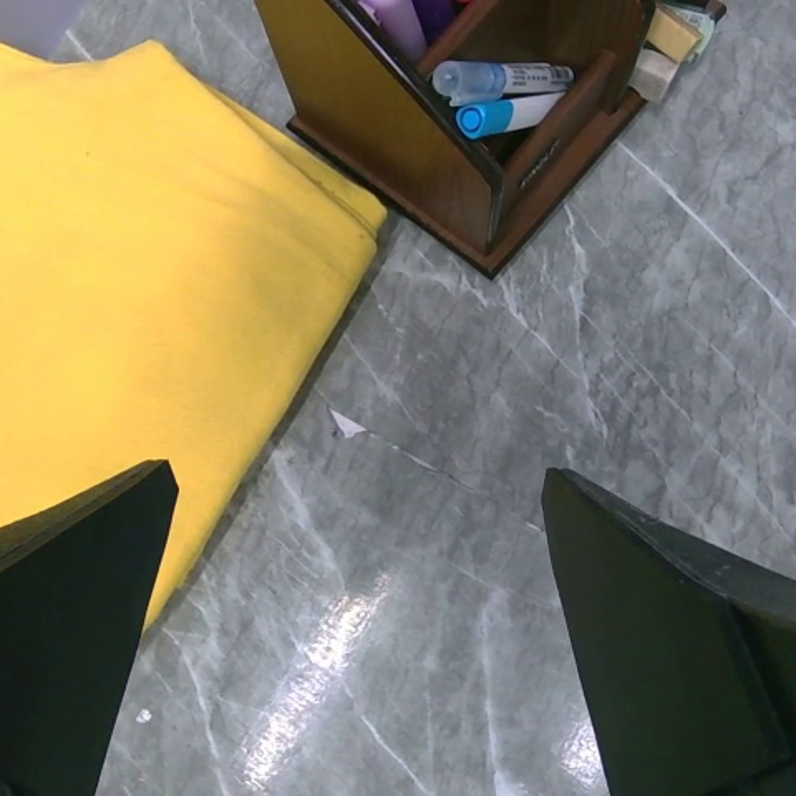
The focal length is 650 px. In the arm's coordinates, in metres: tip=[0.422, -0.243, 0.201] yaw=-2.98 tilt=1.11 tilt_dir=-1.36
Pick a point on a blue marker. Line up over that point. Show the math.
Blue marker: pixel (481, 120)
Going straight down, the gripper lands at: (414, 519)
Gap right in the image: about 0.034 m
Gap up in the image: about 0.143 m
Image right, in the arm's axes = (cos(yaw), sin(yaw)) = (cos(-2.98), sin(-2.98)) = (-0.987, -0.161)
Image up, in the arm's axes = (-sin(yaw), cos(yaw)) = (0.161, -0.987)
Move = gap right * image right + gap up * image up = 0.034 * (-0.987, -0.161) + 0.143 * (0.161, -0.987) = (-0.011, -0.147) m
Target = tip + move = (0.422, -0.243) + (-0.011, -0.147) = (0.411, -0.390) m
Distance to move = sqrt((-0.011)^2 + (-0.147)^2) = 0.147 m
Already lined up (within 0.02 m)? 0.147 >= 0.02, so no
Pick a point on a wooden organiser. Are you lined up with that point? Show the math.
Wooden organiser: pixel (372, 111)
Going straight down, the gripper lands at: (414, 519)
Gap right in the image: about -0.012 m
Gap up in the image: about 0.170 m
Image right, in the arm's axes = (cos(yaw), sin(yaw)) = (cos(-2.98), sin(-2.98)) = (-0.987, -0.161)
Image up, in the arm's axes = (-sin(yaw), cos(yaw)) = (0.161, -0.987)
Move = gap right * image right + gap up * image up = -0.012 * (-0.987, -0.161) + 0.170 * (0.161, -0.987) = (0.039, -0.166) m
Target = tip + move = (0.422, -0.243) + (0.039, -0.166) = (0.461, -0.409) m
Distance to move = sqrt(0.039^2 + (-0.166)^2) = 0.171 m
Lined up (within 0.02 m)? 0.171 >= 0.02, so no
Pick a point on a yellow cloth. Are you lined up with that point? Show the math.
Yellow cloth: pixel (106, 269)
Going straight down, the gripper lands at: (414, 519)
Gap right in the image: about -0.157 m
Gap up in the image: about 0.125 m
Image right, in the arm's axes = (cos(yaw), sin(yaw)) = (cos(-2.98), sin(-2.98)) = (-0.987, -0.161)
Image up, in the arm's axes = (-sin(yaw), cos(yaw)) = (0.161, -0.987)
Move = gap right * image right + gap up * image up = -0.157 * (-0.987, -0.161) + 0.125 * (0.161, -0.987) = (0.175, -0.098) m
Target = tip + move = (0.422, -0.243) + (0.175, -0.098) = (0.597, -0.341) m
Distance to move = sqrt(0.175^2 + (-0.098)^2) = 0.201 m
Lined up (within 0.02 m)? 0.201 >= 0.02, so no
